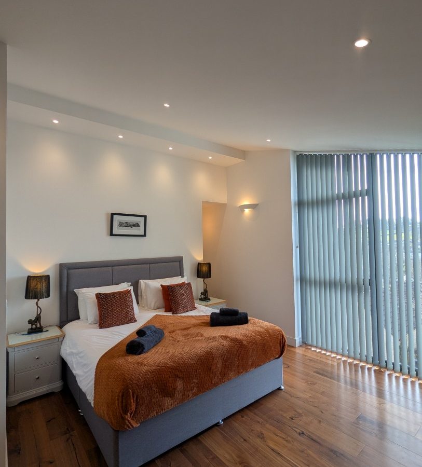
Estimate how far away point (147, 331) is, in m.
2.535
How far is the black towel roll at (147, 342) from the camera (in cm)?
227.3
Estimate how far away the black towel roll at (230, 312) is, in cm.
316.6
